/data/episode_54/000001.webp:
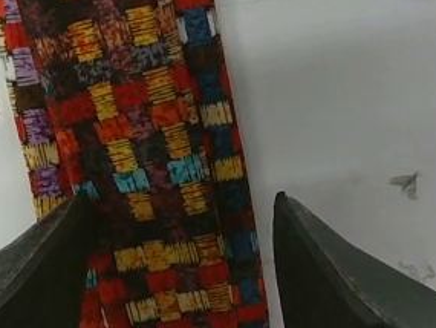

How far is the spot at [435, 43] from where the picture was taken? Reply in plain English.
Estimated at 15.6 cm.
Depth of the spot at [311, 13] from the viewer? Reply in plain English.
Somewhere near 14.8 cm.
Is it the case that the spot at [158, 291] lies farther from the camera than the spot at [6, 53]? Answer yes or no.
Yes
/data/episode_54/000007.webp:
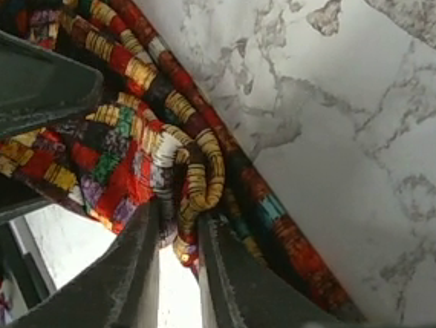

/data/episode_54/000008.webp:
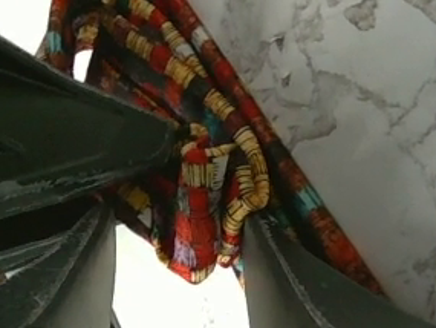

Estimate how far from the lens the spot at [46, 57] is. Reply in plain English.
17.5 cm.
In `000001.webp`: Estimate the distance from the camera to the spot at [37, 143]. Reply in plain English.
About 14.1 cm from the camera.
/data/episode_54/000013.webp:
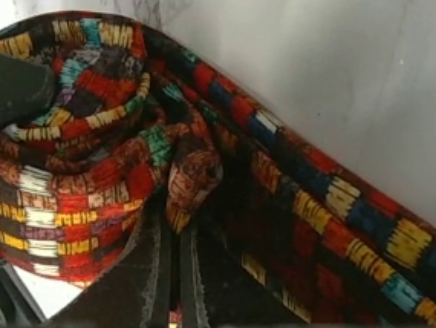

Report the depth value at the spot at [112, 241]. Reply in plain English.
About 13.9 cm from the camera.
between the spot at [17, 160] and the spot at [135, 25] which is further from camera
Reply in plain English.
The spot at [135, 25], it's more distant.
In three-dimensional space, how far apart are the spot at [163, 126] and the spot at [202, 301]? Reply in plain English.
It comes to 5.7 cm.
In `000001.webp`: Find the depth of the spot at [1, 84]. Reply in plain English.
It's about 14.0 cm away.
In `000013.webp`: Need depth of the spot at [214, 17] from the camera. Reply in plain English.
Roughly 12.9 cm.
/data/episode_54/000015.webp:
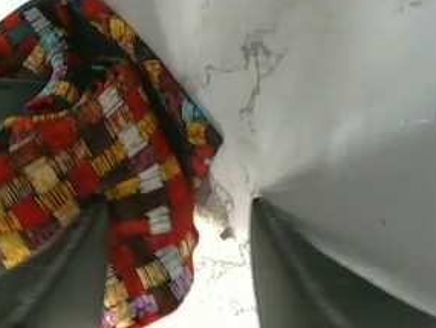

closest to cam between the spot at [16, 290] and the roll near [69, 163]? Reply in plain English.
The spot at [16, 290] is closer to the camera.
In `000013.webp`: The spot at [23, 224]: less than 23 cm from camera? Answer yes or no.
Yes
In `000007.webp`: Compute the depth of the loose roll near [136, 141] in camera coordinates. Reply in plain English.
About 15.1 cm.
